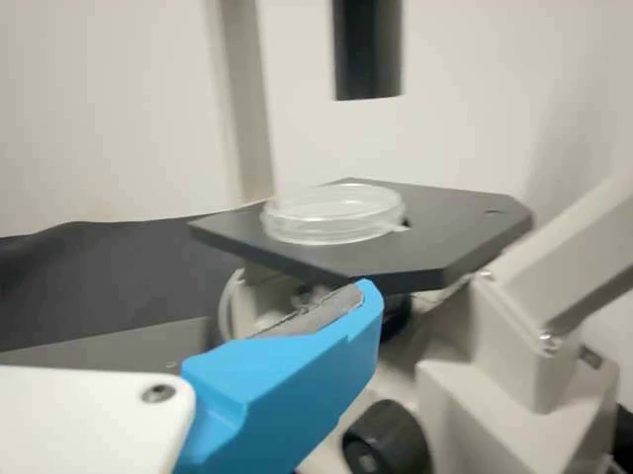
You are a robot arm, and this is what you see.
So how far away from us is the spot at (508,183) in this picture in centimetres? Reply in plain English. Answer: Around 46.8cm.
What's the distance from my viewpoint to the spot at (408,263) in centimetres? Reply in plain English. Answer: It's 21.4cm away.
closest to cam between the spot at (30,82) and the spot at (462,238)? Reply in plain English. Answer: The spot at (462,238) is closer.
